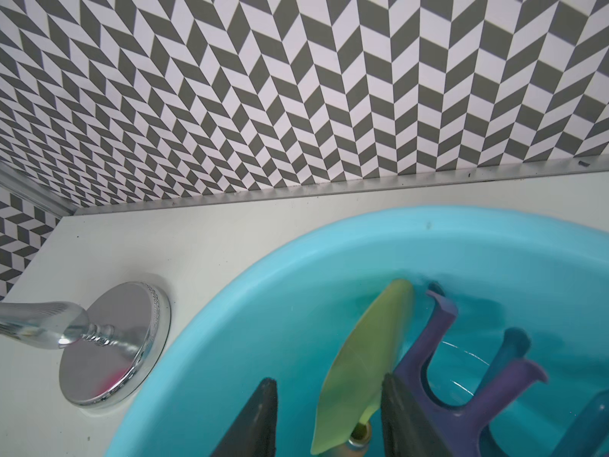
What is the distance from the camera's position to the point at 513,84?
0.803 ft

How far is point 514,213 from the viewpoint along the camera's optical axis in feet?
0.291

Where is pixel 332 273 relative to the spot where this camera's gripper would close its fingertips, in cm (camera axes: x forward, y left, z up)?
(2.0, -0.5, 3.6)

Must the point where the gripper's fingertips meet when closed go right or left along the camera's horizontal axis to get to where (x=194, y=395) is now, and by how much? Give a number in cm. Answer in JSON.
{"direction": "left", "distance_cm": 5.3}

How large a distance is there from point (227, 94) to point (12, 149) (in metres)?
0.444

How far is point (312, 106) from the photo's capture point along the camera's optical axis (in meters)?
0.299

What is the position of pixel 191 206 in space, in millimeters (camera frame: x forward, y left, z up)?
(443, 192, 34)

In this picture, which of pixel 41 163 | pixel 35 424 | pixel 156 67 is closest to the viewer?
pixel 156 67

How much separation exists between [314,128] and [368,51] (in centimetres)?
9.8

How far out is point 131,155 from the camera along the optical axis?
1.377ft

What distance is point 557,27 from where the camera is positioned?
0.206m

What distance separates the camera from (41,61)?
31.1 centimetres

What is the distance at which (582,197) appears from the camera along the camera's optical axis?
26.9 cm

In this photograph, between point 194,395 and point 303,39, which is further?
point 303,39

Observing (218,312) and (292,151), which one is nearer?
(218,312)

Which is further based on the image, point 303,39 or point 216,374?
point 303,39

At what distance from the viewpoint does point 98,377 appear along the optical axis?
30.5 cm

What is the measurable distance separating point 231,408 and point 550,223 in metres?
0.147

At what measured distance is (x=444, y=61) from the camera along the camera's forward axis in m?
0.240

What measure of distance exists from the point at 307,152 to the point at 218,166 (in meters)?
0.150

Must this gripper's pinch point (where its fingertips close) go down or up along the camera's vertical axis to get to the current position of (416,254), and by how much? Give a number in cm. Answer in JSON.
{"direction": "up", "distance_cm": 4.4}

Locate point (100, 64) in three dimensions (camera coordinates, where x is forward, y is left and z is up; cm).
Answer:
(30.3, 23.1, 17.2)

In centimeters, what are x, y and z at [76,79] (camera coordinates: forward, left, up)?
(32.2, 27.5, 16.7)

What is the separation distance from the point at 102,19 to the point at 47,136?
0.262 meters

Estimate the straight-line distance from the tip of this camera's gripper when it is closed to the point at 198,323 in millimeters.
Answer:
56

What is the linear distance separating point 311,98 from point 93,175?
0.444 m

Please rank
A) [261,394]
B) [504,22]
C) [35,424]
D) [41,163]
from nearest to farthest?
[261,394], [504,22], [35,424], [41,163]
